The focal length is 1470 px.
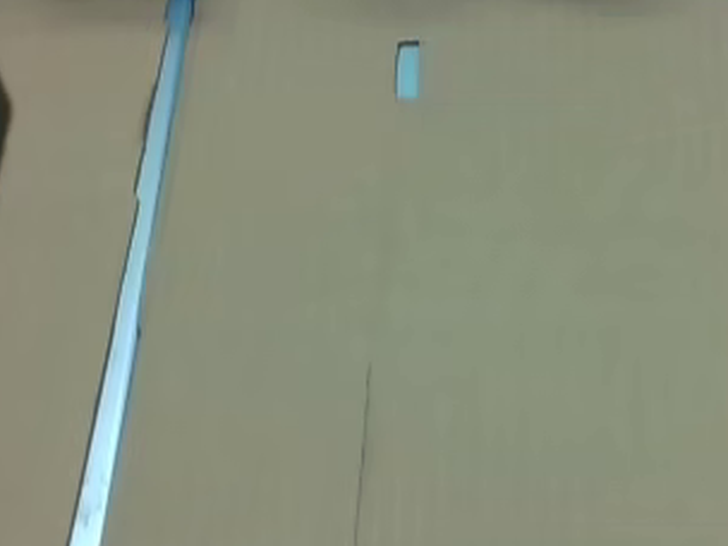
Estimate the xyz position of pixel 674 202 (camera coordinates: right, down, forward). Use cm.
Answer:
(10.0, -2.3, 47.0)

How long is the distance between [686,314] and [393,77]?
139 mm

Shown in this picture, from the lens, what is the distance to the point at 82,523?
430 mm

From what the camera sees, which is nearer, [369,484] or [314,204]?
[369,484]

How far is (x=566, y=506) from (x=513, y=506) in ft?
0.049

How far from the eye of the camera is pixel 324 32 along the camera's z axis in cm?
53.2

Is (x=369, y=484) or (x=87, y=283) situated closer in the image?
(x=369, y=484)

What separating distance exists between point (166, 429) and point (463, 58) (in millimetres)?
170

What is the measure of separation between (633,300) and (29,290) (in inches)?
7.54

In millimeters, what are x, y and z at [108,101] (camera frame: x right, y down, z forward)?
(-89, -60, 525)

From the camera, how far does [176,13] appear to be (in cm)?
54.7

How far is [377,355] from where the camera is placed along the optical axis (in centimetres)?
45.1

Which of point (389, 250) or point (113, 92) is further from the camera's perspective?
point (113, 92)

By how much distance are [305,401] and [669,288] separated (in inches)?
4.60

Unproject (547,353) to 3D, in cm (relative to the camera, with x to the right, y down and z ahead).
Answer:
(5.5, 2.4, 44.3)

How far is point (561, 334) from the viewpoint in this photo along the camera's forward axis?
446mm

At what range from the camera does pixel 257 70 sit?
1.723ft

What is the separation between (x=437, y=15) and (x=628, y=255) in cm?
12.5

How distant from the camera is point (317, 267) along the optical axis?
0.473m

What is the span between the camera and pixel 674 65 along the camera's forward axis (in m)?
0.503

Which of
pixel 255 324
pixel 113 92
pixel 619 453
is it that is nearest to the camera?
pixel 619 453

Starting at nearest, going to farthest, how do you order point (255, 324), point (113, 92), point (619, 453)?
1. point (619, 453)
2. point (255, 324)
3. point (113, 92)

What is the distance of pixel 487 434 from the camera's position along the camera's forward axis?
0.430m
